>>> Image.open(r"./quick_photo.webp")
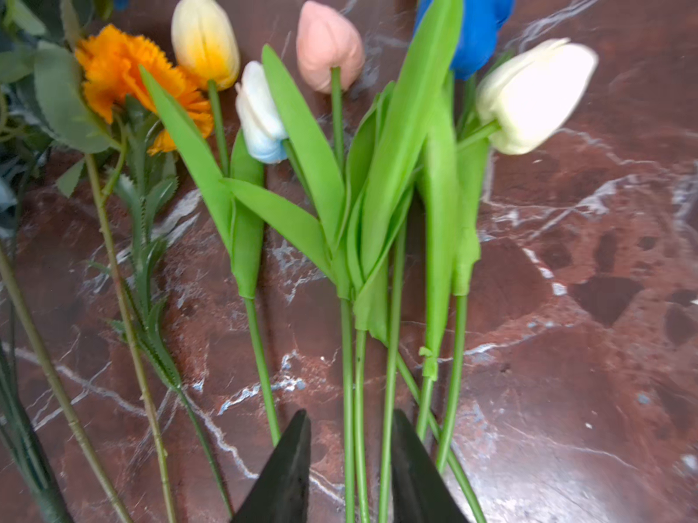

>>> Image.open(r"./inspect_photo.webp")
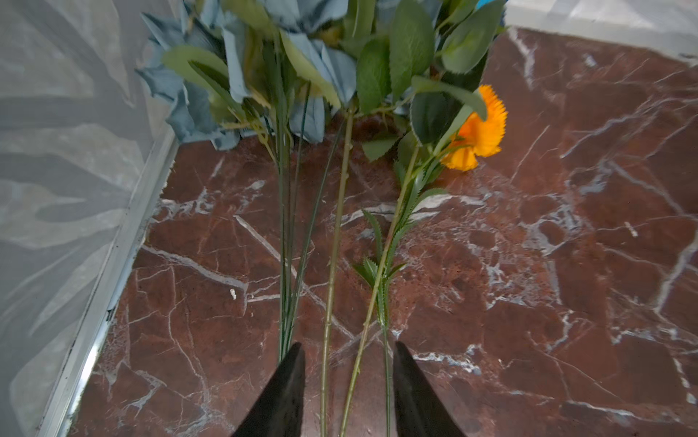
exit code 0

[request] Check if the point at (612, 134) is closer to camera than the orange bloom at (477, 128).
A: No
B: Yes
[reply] A
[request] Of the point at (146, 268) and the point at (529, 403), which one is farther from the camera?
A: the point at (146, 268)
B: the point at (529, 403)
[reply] A
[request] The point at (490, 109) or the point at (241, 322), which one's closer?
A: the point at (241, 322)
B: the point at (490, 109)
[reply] B
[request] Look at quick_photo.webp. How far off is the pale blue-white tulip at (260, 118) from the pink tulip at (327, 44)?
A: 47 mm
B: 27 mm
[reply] A
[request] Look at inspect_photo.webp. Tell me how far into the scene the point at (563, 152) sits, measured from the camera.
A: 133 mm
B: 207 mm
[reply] B
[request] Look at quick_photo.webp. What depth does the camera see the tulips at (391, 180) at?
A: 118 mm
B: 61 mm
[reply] A
